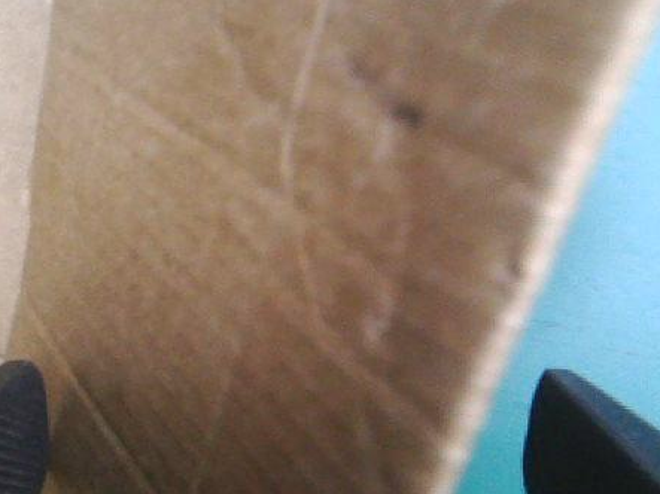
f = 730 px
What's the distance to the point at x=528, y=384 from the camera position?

0.178 m.

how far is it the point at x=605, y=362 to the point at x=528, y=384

0.018 m.

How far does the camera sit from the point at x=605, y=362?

0.175 m.

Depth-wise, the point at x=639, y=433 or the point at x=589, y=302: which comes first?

The point at x=639, y=433.

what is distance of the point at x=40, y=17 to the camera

0.151 m.

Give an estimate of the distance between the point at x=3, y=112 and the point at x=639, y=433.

0.136 m.

